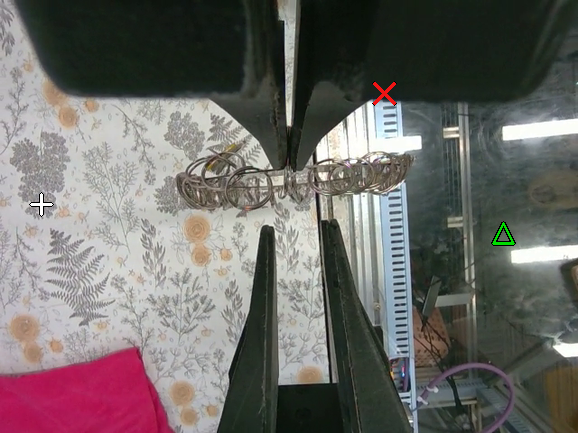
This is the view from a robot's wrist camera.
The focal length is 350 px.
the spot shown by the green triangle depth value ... 20.9 inches.
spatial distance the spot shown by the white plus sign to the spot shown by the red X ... 24.5 inches.
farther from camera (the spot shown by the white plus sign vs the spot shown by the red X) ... The spot shown by the white plus sign.
